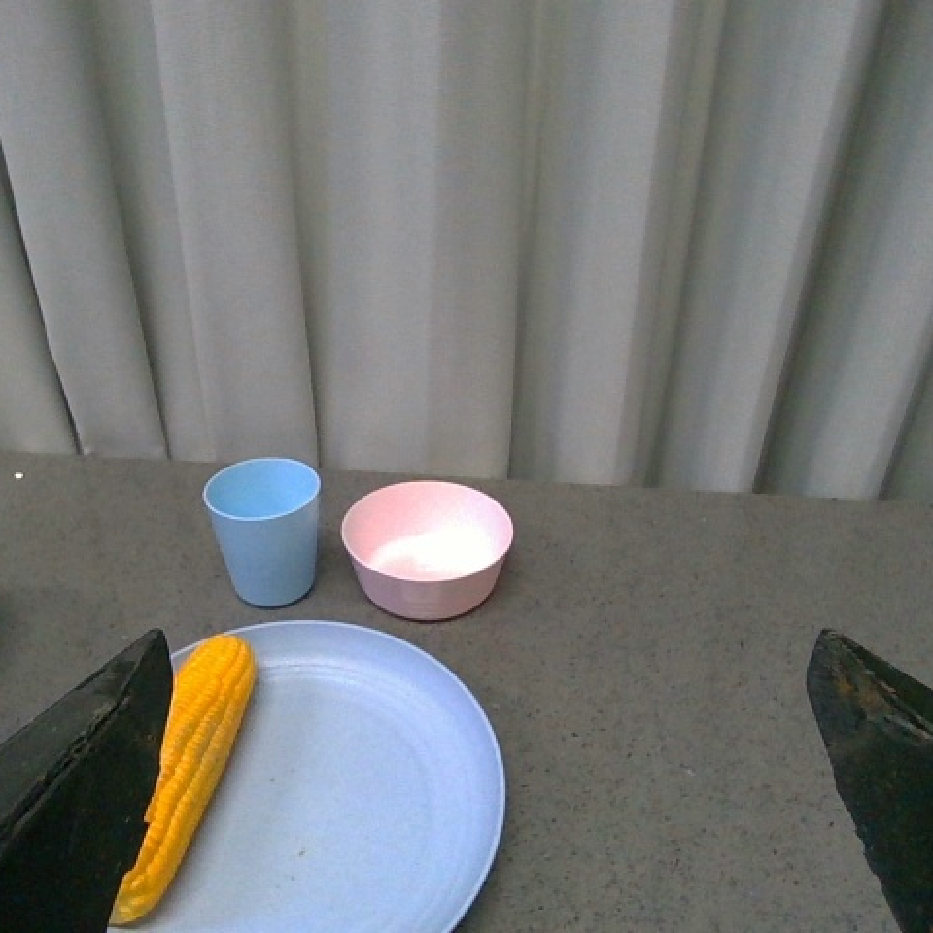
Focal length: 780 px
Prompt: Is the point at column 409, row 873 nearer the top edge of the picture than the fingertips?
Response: No.

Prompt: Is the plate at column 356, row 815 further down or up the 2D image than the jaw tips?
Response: Down.

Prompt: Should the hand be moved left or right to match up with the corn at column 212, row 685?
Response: Left.

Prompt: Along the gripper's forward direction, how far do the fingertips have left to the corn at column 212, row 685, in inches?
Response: 8.9 in.

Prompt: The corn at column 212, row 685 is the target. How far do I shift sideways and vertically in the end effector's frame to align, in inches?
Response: Left by 4.5 in and down by 9.2 in.

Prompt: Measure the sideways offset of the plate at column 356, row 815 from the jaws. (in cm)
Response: Left by 3.6 cm.

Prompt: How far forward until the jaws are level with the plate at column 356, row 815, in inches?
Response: 6.9 in.

